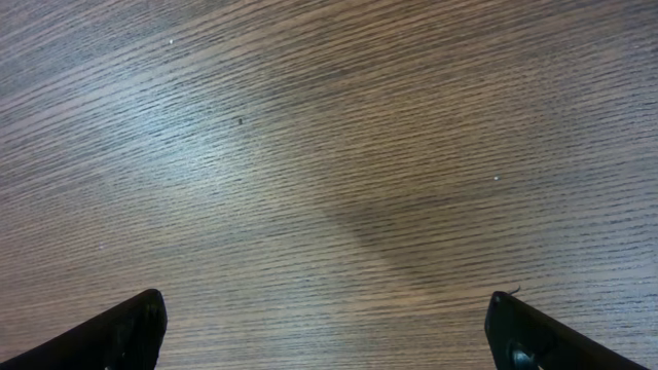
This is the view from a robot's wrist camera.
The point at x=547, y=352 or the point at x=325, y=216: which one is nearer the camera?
the point at x=547, y=352

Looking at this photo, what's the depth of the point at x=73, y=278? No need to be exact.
191 millimeters

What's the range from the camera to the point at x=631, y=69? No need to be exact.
115 millimeters

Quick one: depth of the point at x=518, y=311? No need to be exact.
80 millimeters

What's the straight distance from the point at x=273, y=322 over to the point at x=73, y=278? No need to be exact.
122 millimeters

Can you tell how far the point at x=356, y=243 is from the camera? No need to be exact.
152 millimeters

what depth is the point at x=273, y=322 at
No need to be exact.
172 millimeters

